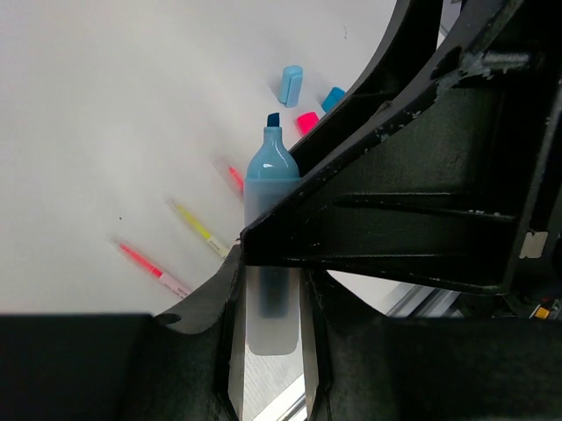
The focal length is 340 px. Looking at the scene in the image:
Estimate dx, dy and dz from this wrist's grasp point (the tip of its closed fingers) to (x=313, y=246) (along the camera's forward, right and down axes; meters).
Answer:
(-0.039, 0.012, -0.009)

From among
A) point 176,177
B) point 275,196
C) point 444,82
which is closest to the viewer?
point 444,82

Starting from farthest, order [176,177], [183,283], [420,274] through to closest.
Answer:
[176,177], [183,283], [420,274]

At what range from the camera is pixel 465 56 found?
3.11 inches

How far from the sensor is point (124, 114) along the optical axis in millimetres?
341

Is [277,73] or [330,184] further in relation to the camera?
[277,73]

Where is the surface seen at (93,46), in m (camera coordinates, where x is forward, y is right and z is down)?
(0.358, -0.200, -0.177)

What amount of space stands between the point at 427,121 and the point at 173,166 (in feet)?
0.931

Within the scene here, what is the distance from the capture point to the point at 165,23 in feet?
1.298

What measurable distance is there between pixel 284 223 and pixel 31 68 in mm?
362

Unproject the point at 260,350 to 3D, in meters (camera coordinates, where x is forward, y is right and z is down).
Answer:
(0.147, -0.010, 0.059)

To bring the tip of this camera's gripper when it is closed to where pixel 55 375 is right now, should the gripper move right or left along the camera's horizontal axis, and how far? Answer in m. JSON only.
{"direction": "left", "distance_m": 0.019}

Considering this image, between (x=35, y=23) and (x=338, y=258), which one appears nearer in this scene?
(x=338, y=258)

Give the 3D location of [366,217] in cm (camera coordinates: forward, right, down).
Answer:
(10.6, 2.6, 0.1)

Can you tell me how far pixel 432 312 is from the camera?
1.194 ft

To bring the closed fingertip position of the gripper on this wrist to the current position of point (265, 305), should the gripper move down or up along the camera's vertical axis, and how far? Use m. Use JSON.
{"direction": "down", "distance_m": 0.019}

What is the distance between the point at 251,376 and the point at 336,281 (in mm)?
224

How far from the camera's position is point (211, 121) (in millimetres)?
366

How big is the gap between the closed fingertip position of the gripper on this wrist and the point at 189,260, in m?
0.181

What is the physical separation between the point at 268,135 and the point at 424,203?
0.065 meters

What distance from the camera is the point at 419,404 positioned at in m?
0.031

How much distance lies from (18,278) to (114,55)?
241 mm

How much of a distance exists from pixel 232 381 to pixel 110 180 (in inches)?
11.60

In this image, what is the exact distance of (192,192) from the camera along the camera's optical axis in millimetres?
332

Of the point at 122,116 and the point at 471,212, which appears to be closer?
the point at 471,212

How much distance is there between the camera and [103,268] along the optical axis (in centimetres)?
28.6

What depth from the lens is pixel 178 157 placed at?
1.118 ft
